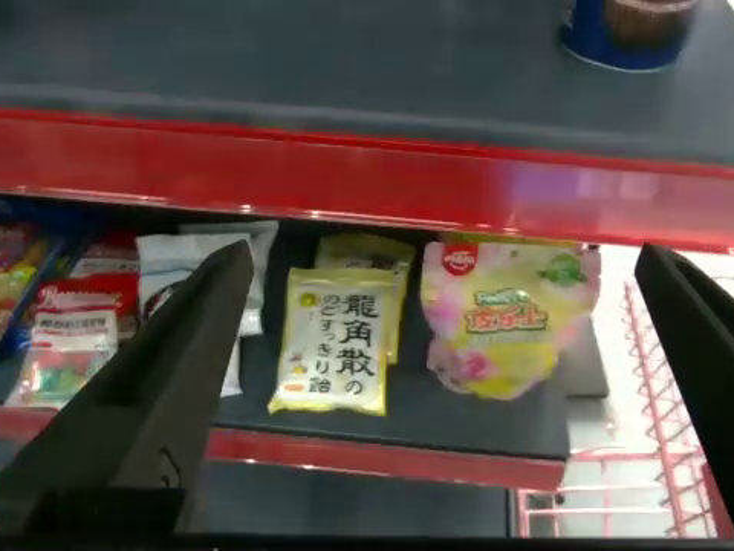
**Question:** I need to know: is the surface at (357,366) over 290 millimeters from the camera? Write 1 for yes and 0 for no.
**Answer:** 1

**Question:** Determine the distance from the surface at (402,43) to the surface at (731,55).
**Answer:** The surface at (731,55) lies at a distance from the surface at (402,43) of about 188 millimeters.

**Question:** Give a pixel on the pink bag, and its distance along the optical axis in millimeters.
**Answer:** (509,312), 495 millimeters

